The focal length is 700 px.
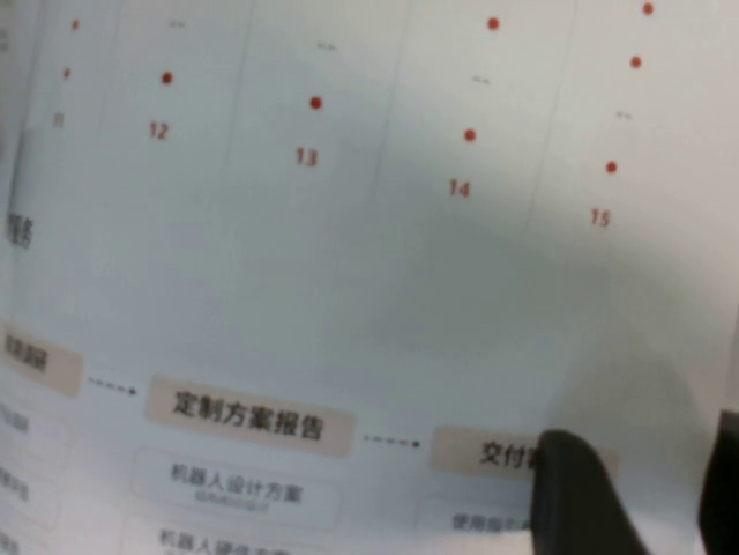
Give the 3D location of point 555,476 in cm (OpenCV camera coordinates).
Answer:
(2.6, 2.6, 9.8)

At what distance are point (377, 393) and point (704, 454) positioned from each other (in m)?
0.061

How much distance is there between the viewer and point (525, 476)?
0.384 ft

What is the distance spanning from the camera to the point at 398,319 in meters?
0.115

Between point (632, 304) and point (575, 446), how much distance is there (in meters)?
0.030

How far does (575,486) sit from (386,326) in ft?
0.125

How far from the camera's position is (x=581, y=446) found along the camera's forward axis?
4.22 inches

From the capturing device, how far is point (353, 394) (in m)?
0.115

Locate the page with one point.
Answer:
(348, 290)

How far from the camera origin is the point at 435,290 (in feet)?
0.380

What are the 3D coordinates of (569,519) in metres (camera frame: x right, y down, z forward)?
(0.025, 0.028, 0.087)

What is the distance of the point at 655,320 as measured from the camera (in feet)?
0.403

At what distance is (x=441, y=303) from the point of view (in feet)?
0.380

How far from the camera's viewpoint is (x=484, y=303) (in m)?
0.117
